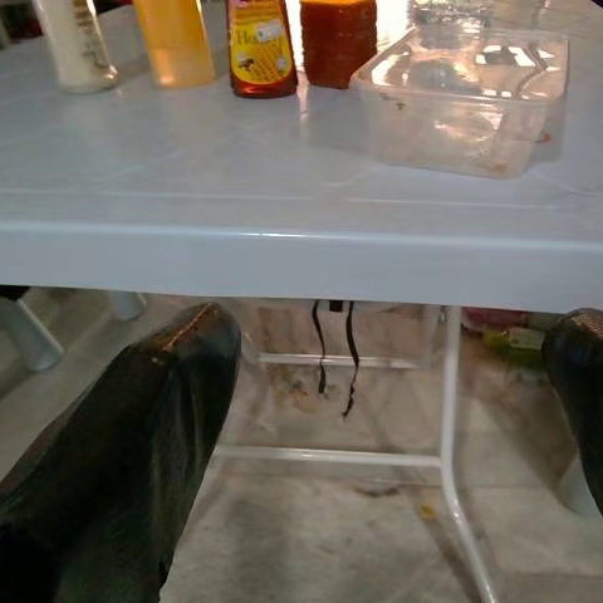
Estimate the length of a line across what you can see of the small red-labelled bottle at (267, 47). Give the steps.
True span: about 4.7 cm
Edge pixels: (228, 50), (291, 46)
Apparent span = sqrt((291 - 228)^2 + (50 - 46)^2) = 63 px
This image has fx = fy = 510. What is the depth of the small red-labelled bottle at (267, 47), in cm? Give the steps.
Distance from the camera = focal length * true span / apparent span = 510 * 4.7 / 63 = 38.0 cm
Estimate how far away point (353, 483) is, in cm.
92.4
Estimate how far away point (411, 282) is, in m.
0.237
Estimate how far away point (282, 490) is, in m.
0.918
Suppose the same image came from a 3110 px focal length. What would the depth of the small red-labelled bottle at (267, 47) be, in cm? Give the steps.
Distance from the camera = focal length * true span / apparent span = 3110 * 4.7 / 63 = 232.0 cm
